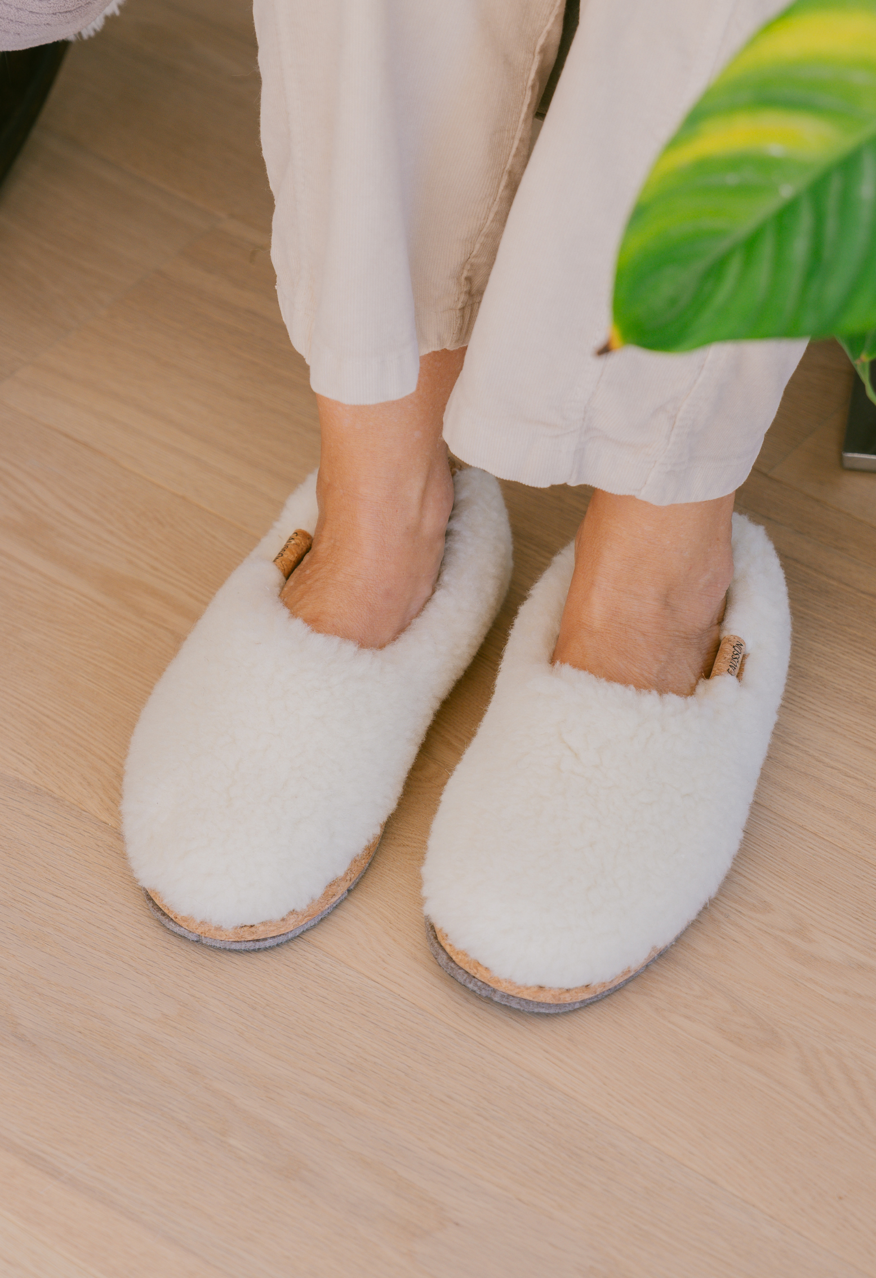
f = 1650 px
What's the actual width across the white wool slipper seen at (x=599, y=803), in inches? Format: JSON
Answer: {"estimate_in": 4.3}
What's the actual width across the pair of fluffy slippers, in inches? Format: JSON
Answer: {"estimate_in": 9.6}
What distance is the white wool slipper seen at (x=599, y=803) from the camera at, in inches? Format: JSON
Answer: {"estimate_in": 24.9}
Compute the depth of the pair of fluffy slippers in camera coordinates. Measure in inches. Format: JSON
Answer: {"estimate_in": 24.8}
